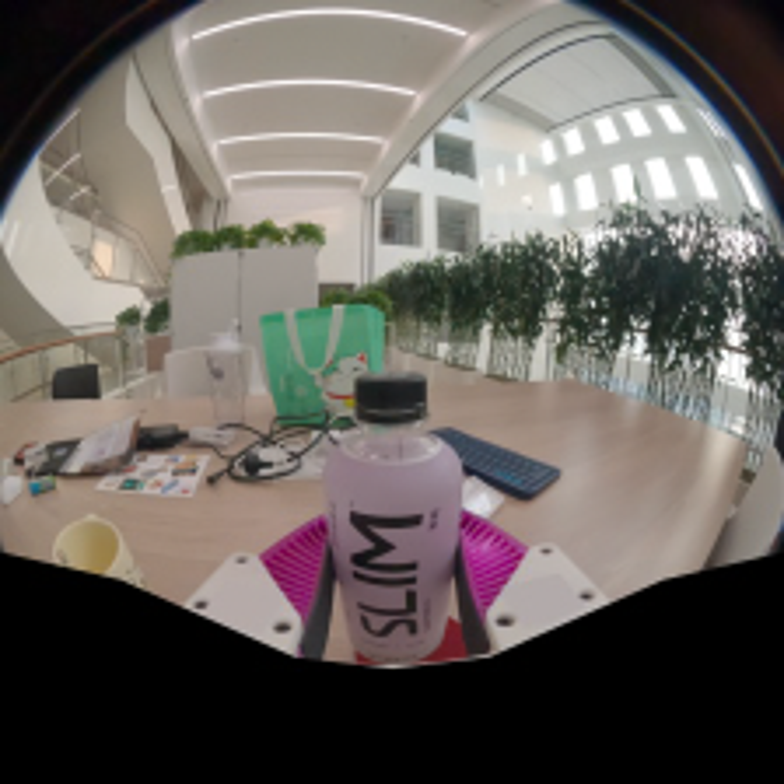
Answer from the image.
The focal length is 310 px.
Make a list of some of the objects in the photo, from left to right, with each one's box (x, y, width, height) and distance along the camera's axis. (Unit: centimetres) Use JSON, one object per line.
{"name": "sticker sheet", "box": [98, 455, 112, 42], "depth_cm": 37.0}
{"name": "black power adapter", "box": [136, 424, 53, 28], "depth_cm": 48.5}
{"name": "green plant", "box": [144, 298, 28, 34], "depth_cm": 245.3}
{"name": "white chair", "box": [164, 346, 95, 53], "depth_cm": 94.5}
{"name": "green plant", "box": [172, 231, 42, 28], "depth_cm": 231.9}
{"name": "black cable", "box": [206, 410, 140, 76], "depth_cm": 43.7}
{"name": "green plant", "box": [214, 224, 34, 24], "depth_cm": 252.3}
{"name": "green plant", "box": [245, 217, 42, 31], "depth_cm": 265.2}
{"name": "green tote bag", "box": [259, 304, 126, 120], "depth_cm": 62.4}
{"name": "green plant", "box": [287, 220, 39, 25], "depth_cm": 278.8}
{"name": "dark blue keyboard", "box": [430, 427, 130, 73], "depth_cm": 43.1}
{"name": "green plant", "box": [553, 234, 42, 130], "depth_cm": 222.7}

